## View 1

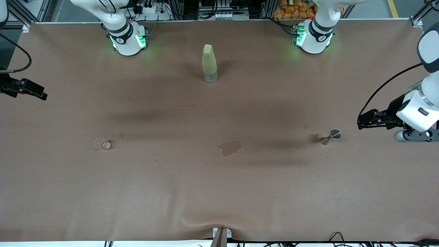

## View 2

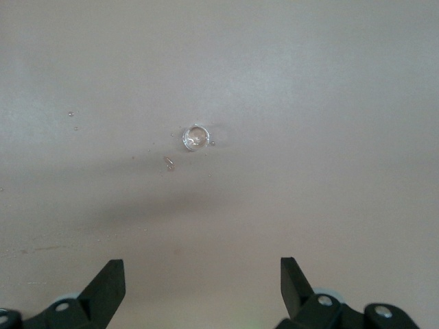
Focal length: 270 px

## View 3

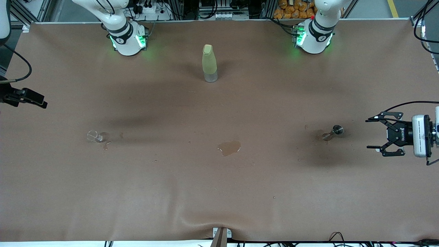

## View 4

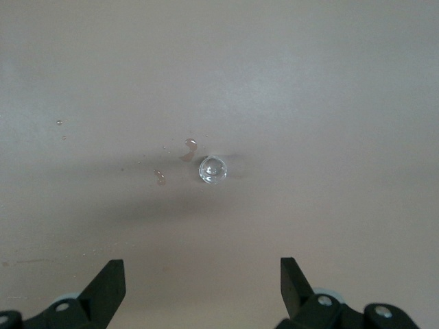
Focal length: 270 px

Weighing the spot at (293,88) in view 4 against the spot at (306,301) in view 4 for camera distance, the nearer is the spot at (306,301) in view 4.
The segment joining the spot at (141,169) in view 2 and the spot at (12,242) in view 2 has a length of 34.2 centimetres.
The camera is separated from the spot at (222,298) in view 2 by 63.9 centimetres.
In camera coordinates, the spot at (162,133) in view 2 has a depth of 56.0 centimetres.
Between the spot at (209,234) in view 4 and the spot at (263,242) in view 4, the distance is 11.9 centimetres.
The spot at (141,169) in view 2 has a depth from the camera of 57.2 centimetres.
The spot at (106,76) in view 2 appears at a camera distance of 53.4 centimetres.
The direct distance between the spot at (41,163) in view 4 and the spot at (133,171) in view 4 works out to 18.8 centimetres.
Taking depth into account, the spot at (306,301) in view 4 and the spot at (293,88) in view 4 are 47.2 centimetres apart.
